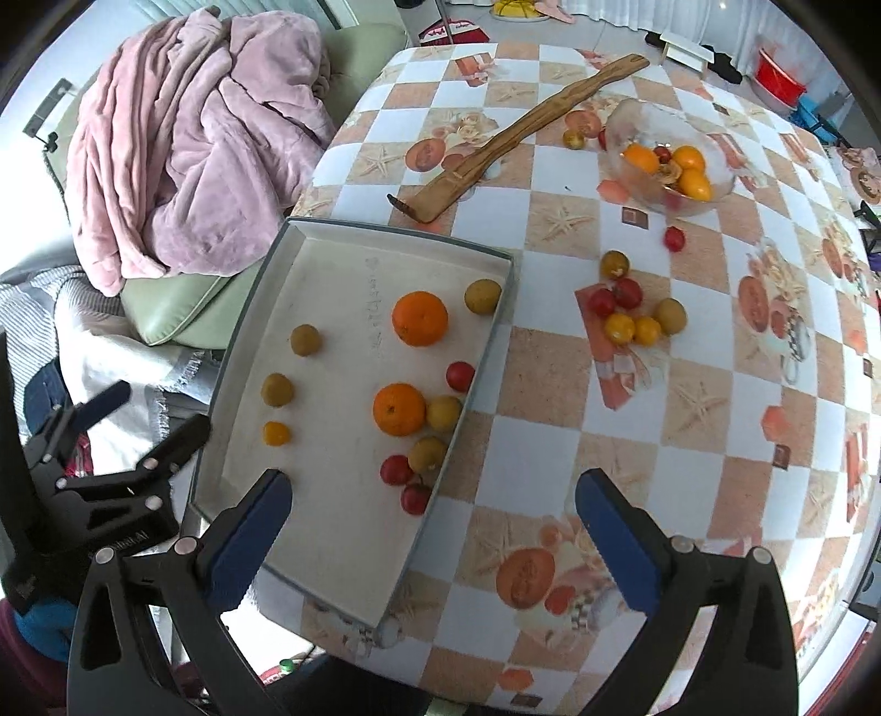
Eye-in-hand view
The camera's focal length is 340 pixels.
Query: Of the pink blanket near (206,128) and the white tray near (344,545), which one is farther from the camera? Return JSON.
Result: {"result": "pink blanket"}
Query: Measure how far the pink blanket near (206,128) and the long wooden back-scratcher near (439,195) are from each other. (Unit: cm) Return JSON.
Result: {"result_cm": 50.2}
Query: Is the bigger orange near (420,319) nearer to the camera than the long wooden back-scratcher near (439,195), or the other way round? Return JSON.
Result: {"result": "bigger orange"}
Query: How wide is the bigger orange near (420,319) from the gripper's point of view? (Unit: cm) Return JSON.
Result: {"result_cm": 3.8}
